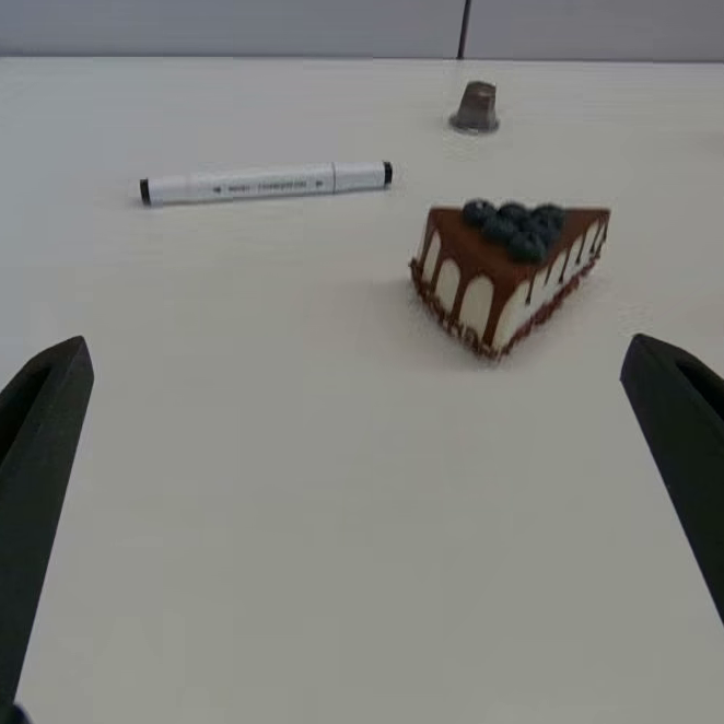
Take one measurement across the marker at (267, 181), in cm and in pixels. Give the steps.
Real size ≈ 15.2 cm
Opposite edges: (140, 190), (392, 174)
Size in pixels = √((392 − 140)² + (190 − 174)²) = 253 px
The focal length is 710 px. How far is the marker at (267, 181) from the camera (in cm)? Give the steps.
Depth = focal length × real size / size in pixels = 710 × 15.2 / 253 = 42.7 cm
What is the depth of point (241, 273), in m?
0.374
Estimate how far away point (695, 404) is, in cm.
10.0
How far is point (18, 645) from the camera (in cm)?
8.6
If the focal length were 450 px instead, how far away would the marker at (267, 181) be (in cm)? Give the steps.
Depth = focal length × real size / size in pixels = 450 × 15.2 / 253 = 27.0 cm
